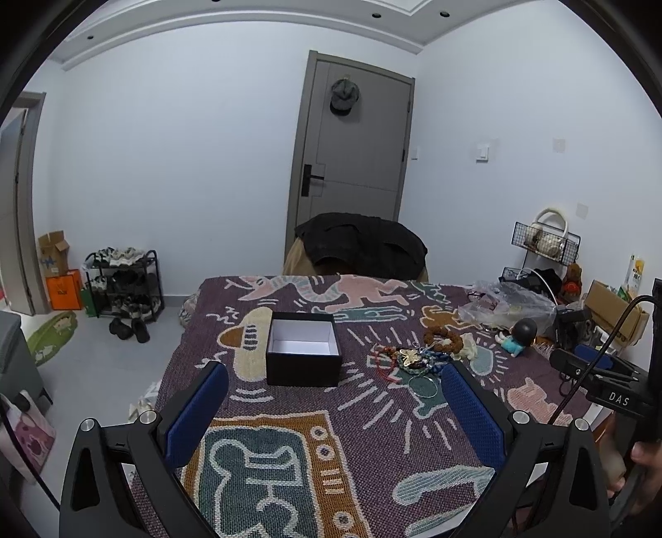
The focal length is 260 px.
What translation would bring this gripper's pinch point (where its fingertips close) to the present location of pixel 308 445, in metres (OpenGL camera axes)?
(-0.028, -0.148, -0.124)

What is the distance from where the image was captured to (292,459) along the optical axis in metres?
0.23

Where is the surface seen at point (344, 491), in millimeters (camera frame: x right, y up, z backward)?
(12, -211, -202)

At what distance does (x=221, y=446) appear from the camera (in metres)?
0.23

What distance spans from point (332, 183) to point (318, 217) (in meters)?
0.98

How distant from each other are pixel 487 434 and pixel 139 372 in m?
1.64

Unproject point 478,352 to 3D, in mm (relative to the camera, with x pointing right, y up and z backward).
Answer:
(308, -137, -467)

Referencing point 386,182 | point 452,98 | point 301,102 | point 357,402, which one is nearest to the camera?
point 357,402

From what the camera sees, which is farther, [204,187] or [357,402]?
[204,187]

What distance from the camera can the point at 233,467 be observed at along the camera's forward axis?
207 millimetres

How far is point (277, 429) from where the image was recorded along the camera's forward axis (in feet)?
0.88

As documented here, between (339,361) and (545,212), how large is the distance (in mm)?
1020

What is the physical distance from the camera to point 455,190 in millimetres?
1327

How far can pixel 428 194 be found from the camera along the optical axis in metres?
1.58

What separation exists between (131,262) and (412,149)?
2.26 m

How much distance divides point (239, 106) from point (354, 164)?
3.169 feet

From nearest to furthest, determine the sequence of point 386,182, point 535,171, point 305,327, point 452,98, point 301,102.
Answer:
point 305,327
point 535,171
point 452,98
point 301,102
point 386,182

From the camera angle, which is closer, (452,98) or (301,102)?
(452,98)

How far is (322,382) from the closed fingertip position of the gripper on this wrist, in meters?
0.24

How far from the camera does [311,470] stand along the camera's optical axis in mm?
223

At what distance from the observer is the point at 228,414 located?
0.28 meters

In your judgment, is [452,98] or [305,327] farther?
[452,98]

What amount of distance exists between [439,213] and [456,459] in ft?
5.01

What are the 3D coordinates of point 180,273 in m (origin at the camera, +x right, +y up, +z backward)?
(-1.188, 0.113, -1.729)

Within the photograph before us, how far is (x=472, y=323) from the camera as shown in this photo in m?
0.56

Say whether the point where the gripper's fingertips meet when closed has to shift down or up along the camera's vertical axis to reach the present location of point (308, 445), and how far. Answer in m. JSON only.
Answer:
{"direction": "down", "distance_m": 0.148}

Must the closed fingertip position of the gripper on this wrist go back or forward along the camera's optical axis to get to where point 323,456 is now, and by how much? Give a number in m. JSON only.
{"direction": "forward", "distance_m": 0.112}
